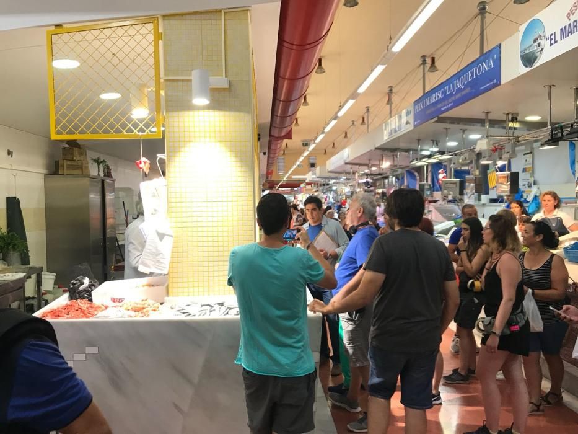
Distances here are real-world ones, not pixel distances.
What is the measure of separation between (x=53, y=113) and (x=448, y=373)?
415 cm

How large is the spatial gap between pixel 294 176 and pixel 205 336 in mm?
29181

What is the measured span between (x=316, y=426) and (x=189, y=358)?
1.14 m

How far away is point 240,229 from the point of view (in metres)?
3.45

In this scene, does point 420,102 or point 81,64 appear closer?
point 81,64

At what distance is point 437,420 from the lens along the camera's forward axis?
3428 mm

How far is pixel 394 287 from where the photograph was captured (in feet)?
7.84

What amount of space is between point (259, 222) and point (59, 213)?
636 centimetres

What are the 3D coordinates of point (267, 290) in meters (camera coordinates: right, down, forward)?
(-0.10, 0.34, 2.03)

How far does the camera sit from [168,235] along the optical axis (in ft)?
10.9

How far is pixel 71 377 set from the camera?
3.27ft

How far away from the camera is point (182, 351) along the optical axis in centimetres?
278

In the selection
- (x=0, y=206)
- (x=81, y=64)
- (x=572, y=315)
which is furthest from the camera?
(x=0, y=206)

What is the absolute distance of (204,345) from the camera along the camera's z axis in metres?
2.79

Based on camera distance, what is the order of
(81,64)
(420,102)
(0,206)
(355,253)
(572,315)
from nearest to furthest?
(572,315) < (355,253) < (81,64) < (0,206) < (420,102)

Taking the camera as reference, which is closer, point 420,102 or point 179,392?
point 179,392

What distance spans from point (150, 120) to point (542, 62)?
15.1 feet

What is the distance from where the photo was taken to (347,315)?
3391 mm

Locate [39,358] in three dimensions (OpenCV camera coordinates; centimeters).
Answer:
(-54, 31, 95)

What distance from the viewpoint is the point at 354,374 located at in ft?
11.5

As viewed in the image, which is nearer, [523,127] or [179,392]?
[179,392]

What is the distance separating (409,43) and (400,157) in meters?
3.48

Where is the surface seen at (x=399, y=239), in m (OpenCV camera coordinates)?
(0.60, 0.12, 2.40)
